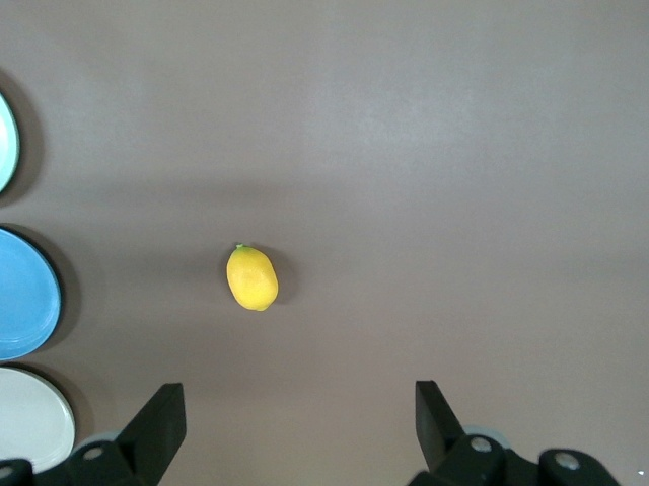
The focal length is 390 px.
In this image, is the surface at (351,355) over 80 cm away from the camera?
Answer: no
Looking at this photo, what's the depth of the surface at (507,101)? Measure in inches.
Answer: 19.9 in
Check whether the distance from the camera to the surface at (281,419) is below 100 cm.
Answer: yes
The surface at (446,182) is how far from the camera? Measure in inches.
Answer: 20.8 in
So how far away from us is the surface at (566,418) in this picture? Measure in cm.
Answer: 61.4 cm
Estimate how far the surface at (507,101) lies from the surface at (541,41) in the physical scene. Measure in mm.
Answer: 81 mm
